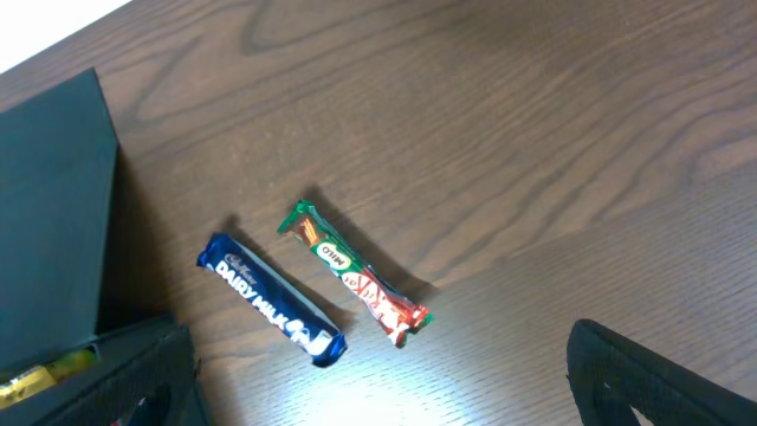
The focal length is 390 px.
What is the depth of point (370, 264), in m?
0.317
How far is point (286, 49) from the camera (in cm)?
33.3
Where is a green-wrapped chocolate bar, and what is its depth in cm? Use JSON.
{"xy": [403, 317], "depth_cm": 28.6}
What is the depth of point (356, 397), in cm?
31.8
